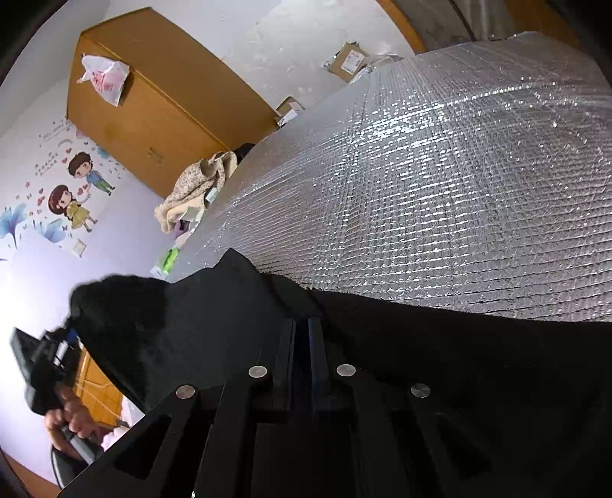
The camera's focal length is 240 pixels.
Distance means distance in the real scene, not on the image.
need distance pixel (x=482, y=274) to pixel (x=284, y=190) Answer: 8.8in
With pixel (x=482, y=274) as zero, what's the depth of pixel (x=284, y=190)? Answer: 7.1in
I'd like the distance from the camera to pixel (x=287, y=279). Answer: 6.4in
farther from camera: pixel (x=471, y=328) than pixel (x=290, y=113)? Reply YES or NO. Answer: NO
